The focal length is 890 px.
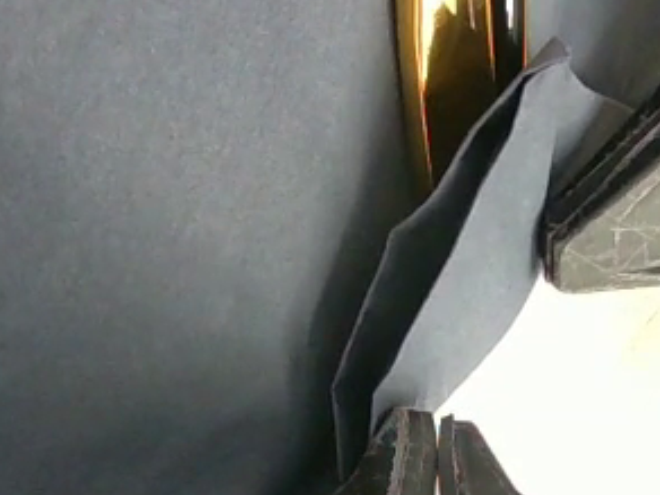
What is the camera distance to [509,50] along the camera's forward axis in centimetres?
14.5

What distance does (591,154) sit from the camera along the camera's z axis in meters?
0.18

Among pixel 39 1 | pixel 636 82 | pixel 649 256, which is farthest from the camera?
pixel 636 82

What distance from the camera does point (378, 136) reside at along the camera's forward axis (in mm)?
132

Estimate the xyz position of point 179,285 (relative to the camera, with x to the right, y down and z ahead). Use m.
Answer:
(-0.018, 0.005, 0.113)

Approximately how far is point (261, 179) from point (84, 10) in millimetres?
32

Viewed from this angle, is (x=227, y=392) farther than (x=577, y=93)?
No

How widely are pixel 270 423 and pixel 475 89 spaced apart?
0.06 m

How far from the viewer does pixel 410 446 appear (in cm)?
12.3

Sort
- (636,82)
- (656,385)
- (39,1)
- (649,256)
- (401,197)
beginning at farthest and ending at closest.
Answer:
(656,385) → (636,82) → (649,256) → (401,197) → (39,1)

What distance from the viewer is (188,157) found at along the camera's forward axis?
108 millimetres

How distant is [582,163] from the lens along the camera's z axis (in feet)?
0.58

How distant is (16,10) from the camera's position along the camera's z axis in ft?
0.29

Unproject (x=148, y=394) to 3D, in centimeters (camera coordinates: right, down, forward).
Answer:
(-2.3, 1.9, 11.5)

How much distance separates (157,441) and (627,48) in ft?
0.41

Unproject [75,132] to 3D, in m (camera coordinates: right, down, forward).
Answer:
(-0.026, -0.012, 0.097)

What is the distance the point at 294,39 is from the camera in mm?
114

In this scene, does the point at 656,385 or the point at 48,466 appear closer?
the point at 48,466

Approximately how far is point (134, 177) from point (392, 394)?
5.8 centimetres

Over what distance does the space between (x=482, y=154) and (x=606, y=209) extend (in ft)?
0.11

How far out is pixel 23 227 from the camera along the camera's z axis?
3.77 inches

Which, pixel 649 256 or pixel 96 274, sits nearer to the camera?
pixel 96 274

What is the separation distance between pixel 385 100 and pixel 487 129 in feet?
0.07
